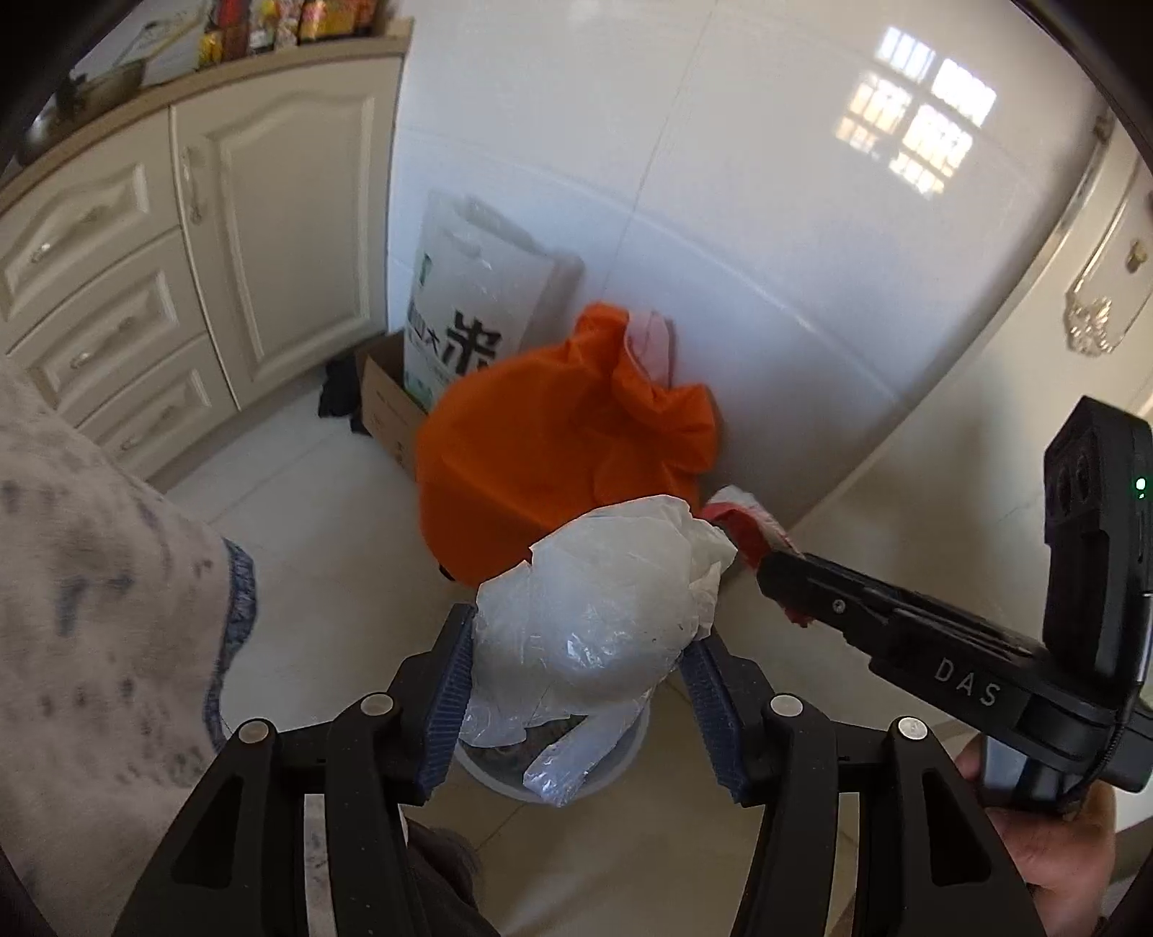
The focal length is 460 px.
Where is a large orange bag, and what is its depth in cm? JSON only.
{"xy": [554, 434], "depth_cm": 51.4}
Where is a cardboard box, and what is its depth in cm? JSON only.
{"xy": [390, 414], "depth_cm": 78.5}
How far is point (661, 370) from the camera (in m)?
0.52
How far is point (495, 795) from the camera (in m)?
0.62
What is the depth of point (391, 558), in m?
0.78
